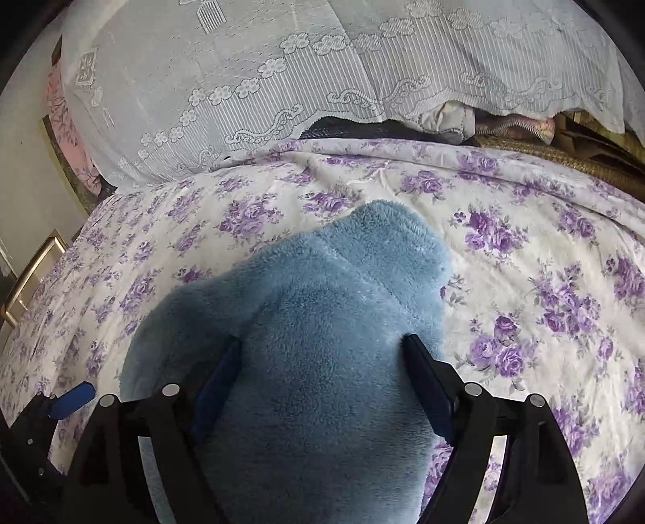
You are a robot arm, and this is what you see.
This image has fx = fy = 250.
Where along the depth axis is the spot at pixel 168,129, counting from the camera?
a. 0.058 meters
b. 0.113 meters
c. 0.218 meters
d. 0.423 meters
d. 0.423 meters
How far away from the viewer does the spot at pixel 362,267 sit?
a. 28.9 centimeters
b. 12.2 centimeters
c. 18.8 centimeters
b. 12.2 centimeters
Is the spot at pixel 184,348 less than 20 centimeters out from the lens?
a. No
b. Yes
b. Yes
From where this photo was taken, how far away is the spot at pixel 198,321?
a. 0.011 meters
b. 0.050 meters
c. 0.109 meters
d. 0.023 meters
c. 0.109 meters
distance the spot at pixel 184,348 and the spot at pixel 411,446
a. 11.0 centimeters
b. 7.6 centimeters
a. 11.0 centimeters
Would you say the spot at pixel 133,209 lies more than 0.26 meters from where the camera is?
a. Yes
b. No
a. Yes
